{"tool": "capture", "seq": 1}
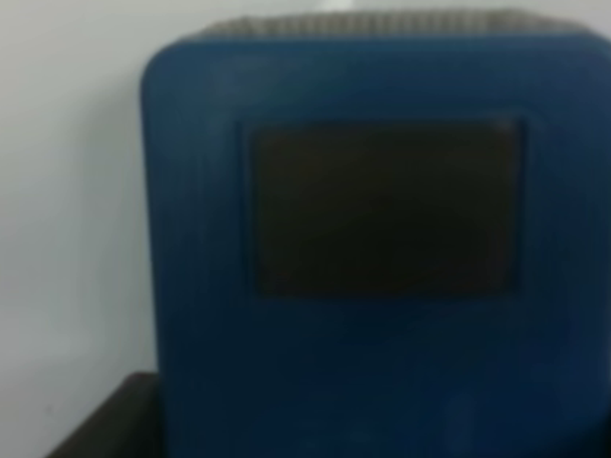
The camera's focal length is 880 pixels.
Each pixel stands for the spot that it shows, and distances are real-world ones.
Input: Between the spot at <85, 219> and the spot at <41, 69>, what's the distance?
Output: 0.8 inches
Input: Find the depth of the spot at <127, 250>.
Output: 4.5 inches
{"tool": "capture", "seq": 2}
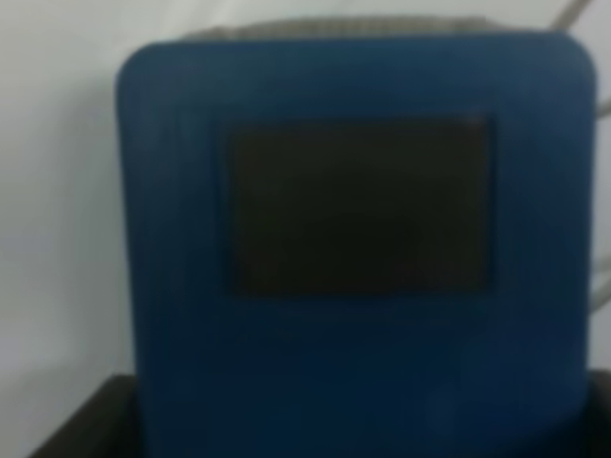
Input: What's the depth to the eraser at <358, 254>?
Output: 3.6 inches
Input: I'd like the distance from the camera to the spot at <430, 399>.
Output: 3.7 inches
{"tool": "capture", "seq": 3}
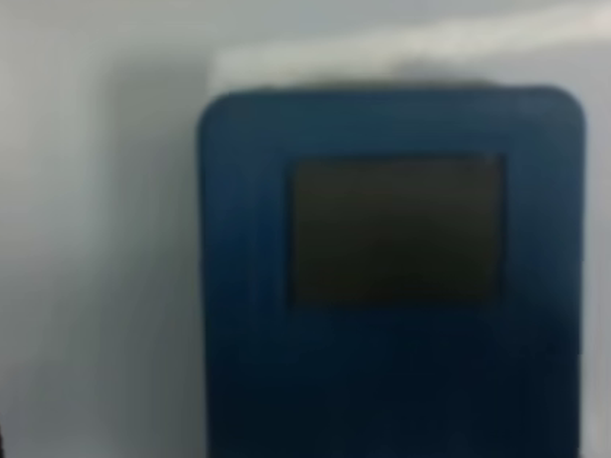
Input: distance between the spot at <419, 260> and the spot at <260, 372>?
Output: 1.0 inches
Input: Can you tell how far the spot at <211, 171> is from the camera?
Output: 4.4 inches
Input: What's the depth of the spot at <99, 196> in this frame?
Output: 5.0 inches
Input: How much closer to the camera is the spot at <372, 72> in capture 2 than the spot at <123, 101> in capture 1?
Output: 0.8 inches
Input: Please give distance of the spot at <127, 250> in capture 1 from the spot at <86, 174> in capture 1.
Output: 0.4 inches
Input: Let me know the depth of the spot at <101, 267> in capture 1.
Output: 4.5 inches
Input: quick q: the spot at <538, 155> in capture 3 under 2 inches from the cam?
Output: No
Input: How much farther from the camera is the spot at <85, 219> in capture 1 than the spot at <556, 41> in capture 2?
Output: 0.9 inches
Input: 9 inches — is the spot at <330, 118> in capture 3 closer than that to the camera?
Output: Yes
